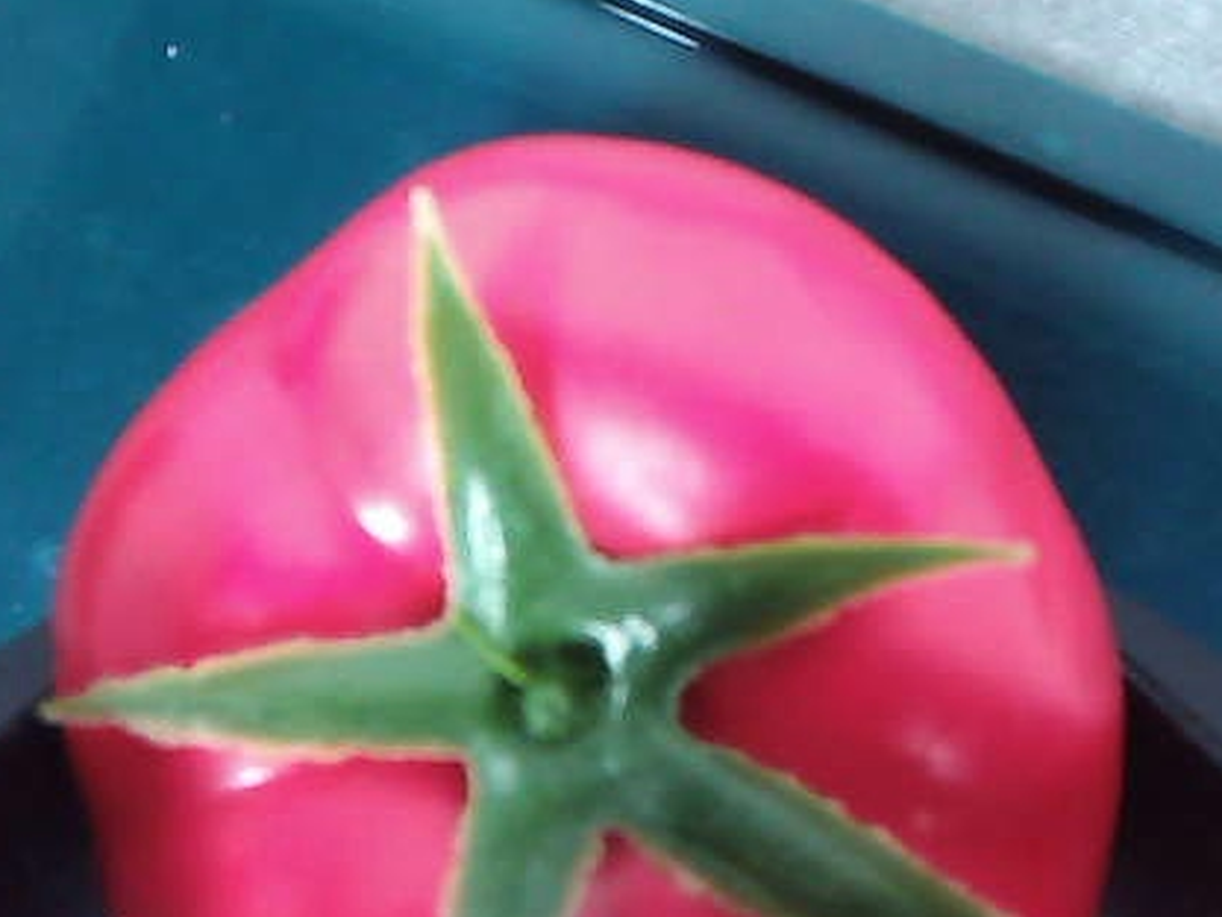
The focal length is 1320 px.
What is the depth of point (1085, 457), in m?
0.133
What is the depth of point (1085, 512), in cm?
13.2
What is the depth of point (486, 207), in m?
0.081
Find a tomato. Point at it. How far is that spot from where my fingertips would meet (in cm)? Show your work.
Where the fingertips would meet: pixel (606, 587), depth ≈ 12.3 cm
Tomato: pixel (744, 383), depth ≈ 7.5 cm
Forward = object depth - fingertip depth = 7.5 - 12.3 = -4.8 cm
Right of the fingertips ≈ 0.7 cm
Down from the fingertips ≈ -2.3 cm
Straight-line distance = √(forward² + right² + down²) = √((-4.8)² + 0.7² + (-2.3)²) = 5.4 cm
